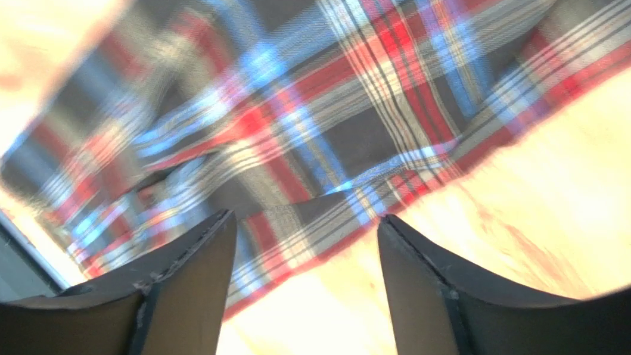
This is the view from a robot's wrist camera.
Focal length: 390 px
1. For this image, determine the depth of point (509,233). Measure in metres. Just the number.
0.280
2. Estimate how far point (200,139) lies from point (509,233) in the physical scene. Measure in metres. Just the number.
0.247
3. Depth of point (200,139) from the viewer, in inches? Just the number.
12.2
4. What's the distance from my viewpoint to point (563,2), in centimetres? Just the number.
23.4
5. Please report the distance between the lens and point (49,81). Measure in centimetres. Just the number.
32.7
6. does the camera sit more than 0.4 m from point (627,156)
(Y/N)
N.
